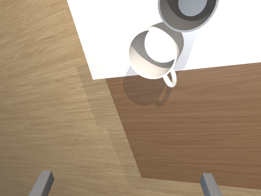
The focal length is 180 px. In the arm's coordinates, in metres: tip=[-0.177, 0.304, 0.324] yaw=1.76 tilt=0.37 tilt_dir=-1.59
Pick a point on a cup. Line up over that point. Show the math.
Cup: pixel (186, 13)
Going straight down, the gripper lands at: (182, 58)
Gap right in the image ≈ -0.004 m
Gap up in the image ≈ 0.086 m
Image right, in the arm's axes = (cos(yaw), sin(yaw)) = (cos(1.76), sin(1.76)) = (-0.188, 0.982)
Image up, in the arm's axes = (-sin(yaw), cos(yaw)) = (-0.982, -0.188)
Move = gap right × image right + gap up × image up = -0.004 × (-0.188, 0.982) + 0.086 × (-0.982, -0.188) = (-0.084, -0.020) m
Target = tip + move = (-0.177, 0.304) + (-0.084, -0.020) = (-0.261, 0.284) m
Length of the move = √((-0.084)² + (-0.020)²) = 0.086 m
Lined up before the move (within 0.02 m)? 0.086 ≥ 0.02, so no
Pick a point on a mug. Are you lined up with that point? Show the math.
Mug: pixel (156, 52)
Going straight down, the gripper lands at: (182, 58)
Gap right in the image ≈ -0.056 m
Gap up in the image ≈ 0.007 m
Image right, in the arm's axes = (cos(yaw), sin(yaw)) = (cos(1.76), sin(1.76)) = (-0.188, 0.982)
Image up, in the arm's axes = (-sin(yaw), cos(yaw)) = (-0.982, -0.188)
Move = gap right × image right + gap up × image up = -0.056 × (-0.188, 0.982) + 0.007 × (-0.982, -0.188) = (0.004, -0.056) m
Target = tip + move = (-0.177, 0.304) + (0.004, -0.056) = (-0.173, 0.248) m
Length of the move = √(0.004² + (-0.056)²) = 0.056 m
Lined up (within 0.02 m)? 0.056 ≥ 0.02, so no
